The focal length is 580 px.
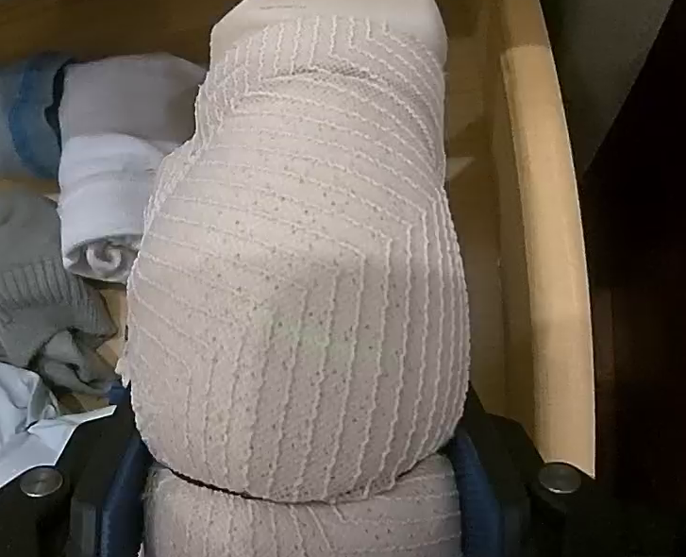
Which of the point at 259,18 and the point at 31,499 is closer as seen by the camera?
the point at 31,499

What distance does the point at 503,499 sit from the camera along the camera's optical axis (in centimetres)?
7.8

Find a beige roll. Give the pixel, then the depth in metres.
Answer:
(299, 278), 0.080 metres

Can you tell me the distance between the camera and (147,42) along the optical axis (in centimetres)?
26.6

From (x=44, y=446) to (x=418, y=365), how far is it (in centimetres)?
15.7

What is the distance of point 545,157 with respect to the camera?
0.476 feet

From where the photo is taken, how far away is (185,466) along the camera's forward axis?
0.268ft

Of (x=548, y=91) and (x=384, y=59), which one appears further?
(x=548, y=91)

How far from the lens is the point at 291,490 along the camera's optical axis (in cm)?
7.8

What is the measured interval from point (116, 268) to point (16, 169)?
0.077m

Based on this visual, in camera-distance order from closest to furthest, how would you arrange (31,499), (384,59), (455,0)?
(31,499) → (384,59) → (455,0)

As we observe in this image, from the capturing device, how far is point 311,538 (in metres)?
0.078

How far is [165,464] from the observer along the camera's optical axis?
0.280 ft

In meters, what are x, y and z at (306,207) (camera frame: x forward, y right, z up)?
(0.084, -0.005, 0.010)

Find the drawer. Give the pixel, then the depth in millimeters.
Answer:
(546,241), 142 millimeters

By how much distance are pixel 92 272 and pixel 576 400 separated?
0.564 feet

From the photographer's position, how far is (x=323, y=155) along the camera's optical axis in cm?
8.8

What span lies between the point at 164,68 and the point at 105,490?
0.171 metres

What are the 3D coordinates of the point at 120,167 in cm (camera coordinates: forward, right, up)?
(20.2, -8.3, 4.1)
